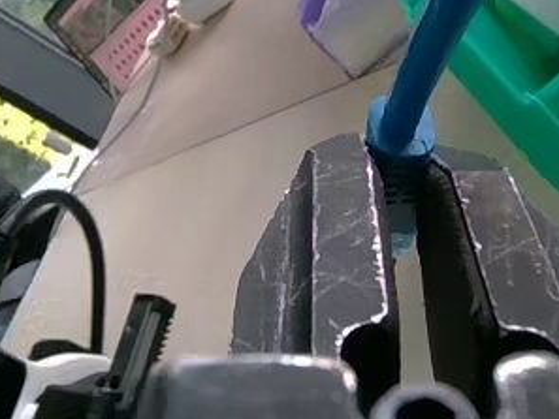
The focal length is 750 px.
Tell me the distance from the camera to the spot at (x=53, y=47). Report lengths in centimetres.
105.9 cm
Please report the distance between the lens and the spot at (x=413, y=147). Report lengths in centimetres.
8.9 cm
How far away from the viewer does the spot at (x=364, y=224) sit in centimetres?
7.4 cm
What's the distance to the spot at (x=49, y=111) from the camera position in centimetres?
107.2 cm
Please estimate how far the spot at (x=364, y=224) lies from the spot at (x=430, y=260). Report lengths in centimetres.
1.5 cm
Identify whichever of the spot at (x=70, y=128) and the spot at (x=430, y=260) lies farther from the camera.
the spot at (x=70, y=128)
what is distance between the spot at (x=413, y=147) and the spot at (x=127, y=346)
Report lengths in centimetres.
16.7 cm
